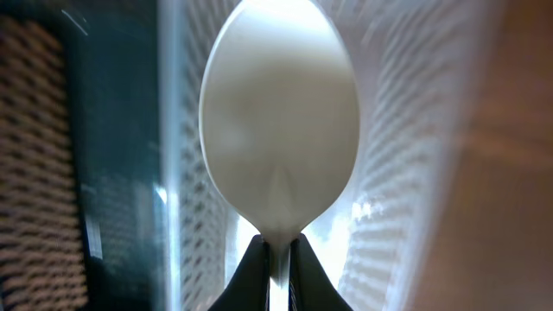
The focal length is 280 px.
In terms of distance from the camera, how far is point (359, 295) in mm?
243

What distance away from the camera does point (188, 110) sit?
0.665 ft

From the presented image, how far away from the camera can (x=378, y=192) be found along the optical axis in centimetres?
21.1

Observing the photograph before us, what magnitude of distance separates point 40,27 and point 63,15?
17 mm

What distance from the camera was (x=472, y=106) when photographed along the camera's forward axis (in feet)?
0.61

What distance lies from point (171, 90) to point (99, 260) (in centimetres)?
17.5

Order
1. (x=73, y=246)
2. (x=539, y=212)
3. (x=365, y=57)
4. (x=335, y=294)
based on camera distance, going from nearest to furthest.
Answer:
(x=335, y=294) < (x=365, y=57) < (x=539, y=212) < (x=73, y=246)

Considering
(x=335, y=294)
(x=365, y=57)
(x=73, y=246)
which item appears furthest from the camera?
(x=73, y=246)

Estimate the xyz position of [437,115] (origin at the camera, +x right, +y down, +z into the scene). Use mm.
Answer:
(112, -27, 190)

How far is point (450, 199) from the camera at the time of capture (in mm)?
207

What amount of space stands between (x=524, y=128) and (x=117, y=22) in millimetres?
284

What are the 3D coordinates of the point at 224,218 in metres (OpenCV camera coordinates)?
(-0.040, 0.051, 0.225)

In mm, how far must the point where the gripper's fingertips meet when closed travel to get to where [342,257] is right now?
156

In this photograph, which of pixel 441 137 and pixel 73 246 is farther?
pixel 73 246

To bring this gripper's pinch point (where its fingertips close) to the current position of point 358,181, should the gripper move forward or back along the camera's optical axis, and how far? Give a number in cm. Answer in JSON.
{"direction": "forward", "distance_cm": 11.5}

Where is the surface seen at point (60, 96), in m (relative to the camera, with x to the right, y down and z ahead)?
(-0.155, -0.042, 0.202)

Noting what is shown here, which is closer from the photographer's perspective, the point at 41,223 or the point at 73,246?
the point at 41,223

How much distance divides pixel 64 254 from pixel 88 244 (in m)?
0.02

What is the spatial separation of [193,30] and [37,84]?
11.1cm

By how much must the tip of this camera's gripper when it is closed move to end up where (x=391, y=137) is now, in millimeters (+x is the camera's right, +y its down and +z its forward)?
(84, -47, 103)

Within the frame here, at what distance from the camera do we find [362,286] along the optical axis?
0.24 m

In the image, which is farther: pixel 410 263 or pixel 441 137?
pixel 410 263

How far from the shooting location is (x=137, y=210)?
9.27 inches

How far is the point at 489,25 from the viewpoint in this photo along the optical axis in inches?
6.72

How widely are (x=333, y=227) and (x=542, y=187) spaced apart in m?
0.15

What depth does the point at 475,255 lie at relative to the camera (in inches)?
8.62

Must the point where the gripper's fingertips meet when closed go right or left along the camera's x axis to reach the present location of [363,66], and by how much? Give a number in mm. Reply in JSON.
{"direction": "right", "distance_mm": 59}
